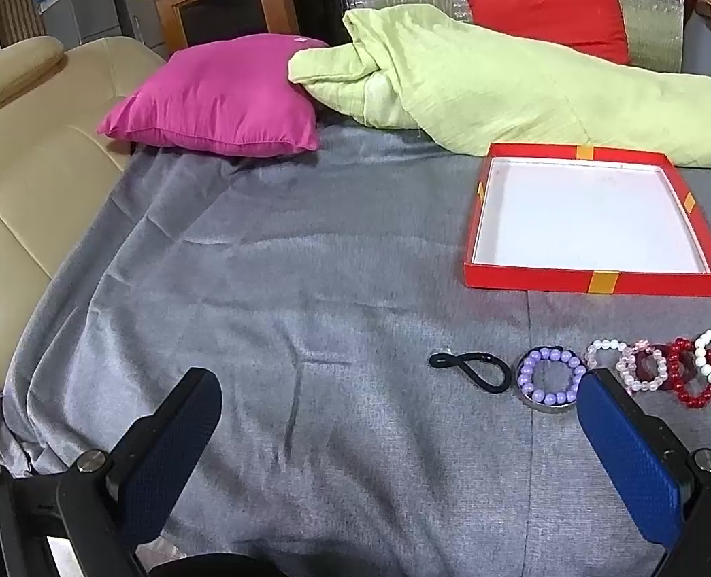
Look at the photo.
Q: From the viewpoint of this shot, is the shallow red box seen at (594, 285) under 20 centimetres away?
A: No.
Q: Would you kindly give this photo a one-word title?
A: Bracelets
Q: Please tell me the depth of the magenta pillow seen at (213, 98) as seen from the camera.
A: Around 62.3 centimetres.
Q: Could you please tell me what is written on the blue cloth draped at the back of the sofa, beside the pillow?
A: That cloth is pale green, with no visible writing.
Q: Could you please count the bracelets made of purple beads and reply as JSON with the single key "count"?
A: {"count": 1}
